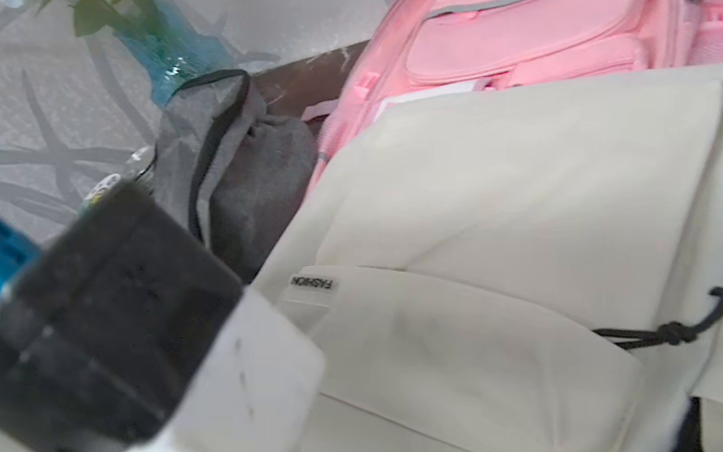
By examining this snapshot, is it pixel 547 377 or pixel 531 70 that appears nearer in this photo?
pixel 547 377

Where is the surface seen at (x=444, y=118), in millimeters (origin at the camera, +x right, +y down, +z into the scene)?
(62, -73, 405)

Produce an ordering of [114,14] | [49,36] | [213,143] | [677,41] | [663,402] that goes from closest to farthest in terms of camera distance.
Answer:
[663,402] → [677,41] → [213,143] → [114,14] → [49,36]

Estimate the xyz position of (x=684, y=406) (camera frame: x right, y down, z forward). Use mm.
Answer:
(128, 67, 202)

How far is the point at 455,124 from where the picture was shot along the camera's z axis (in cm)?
39.2

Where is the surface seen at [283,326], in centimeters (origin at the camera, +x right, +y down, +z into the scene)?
(-1.3, 1.6, 8.5)

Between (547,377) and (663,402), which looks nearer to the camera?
(663,402)

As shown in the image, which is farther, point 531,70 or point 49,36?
point 49,36

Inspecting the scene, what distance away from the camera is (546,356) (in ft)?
0.76

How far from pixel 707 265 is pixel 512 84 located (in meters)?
0.25

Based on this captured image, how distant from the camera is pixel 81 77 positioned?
83.2 centimetres

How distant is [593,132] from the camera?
0.32m

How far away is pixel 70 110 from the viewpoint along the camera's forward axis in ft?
2.69

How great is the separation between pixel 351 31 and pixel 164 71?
276mm

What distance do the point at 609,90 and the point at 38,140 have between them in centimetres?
76.7

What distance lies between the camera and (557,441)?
0.684 ft

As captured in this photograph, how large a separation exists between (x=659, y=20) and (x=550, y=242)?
235 millimetres

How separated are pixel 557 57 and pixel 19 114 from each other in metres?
0.72

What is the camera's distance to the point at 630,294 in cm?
24.2

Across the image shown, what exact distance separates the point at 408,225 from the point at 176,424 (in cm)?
29.5

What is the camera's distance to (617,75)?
13.59 inches

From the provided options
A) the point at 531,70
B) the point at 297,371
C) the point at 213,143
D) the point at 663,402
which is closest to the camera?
the point at 297,371

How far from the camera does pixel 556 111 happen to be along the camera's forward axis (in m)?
0.34
